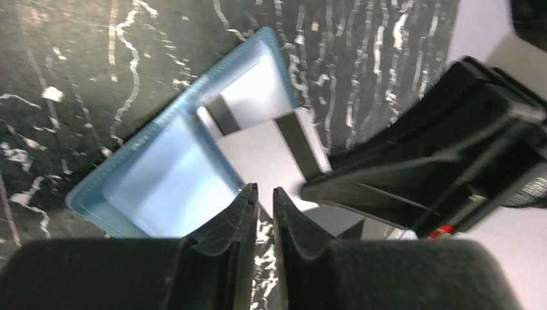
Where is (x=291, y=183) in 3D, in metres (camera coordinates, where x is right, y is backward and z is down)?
(0.015, -0.180, 0.016)

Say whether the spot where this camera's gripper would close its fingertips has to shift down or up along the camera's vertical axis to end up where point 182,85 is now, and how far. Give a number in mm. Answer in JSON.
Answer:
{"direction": "up", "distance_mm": 60}

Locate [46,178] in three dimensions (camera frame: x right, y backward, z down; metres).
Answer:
(-0.103, -0.128, 0.010)

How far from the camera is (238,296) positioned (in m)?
0.08

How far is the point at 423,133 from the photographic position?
0.16m

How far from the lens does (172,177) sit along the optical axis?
163mm

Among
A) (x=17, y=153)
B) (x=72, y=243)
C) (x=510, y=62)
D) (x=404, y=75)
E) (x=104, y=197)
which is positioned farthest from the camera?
(x=404, y=75)

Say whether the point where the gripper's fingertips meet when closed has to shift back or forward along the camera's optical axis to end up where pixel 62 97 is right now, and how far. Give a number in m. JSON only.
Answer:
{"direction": "back", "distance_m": 0.026}

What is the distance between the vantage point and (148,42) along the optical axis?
141 millimetres

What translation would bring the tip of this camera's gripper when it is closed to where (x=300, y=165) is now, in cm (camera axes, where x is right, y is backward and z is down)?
(2.2, -2.0, -1.3)

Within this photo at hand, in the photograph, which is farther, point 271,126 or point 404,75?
point 404,75

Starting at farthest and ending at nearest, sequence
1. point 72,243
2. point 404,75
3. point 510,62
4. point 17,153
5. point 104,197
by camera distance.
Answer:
1. point 404,75
2. point 510,62
3. point 104,197
4. point 17,153
5. point 72,243

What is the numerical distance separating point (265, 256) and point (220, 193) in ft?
0.38

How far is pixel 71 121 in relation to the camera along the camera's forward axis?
0.420ft

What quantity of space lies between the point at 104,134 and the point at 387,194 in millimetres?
166

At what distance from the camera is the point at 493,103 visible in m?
0.13

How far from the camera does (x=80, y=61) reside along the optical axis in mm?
124

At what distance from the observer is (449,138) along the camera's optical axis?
146mm

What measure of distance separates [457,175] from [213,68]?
15.5 cm

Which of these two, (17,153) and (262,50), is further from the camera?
(262,50)

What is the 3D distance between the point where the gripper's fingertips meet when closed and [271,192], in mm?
35

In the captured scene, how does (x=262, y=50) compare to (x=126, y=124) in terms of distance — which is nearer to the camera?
(x=126, y=124)

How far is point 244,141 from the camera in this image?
0.524ft

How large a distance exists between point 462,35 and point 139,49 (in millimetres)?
579

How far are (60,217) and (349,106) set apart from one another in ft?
0.90

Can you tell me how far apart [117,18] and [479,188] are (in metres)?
0.21

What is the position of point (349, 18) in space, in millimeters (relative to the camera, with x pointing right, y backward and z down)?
(75, -258, -130)
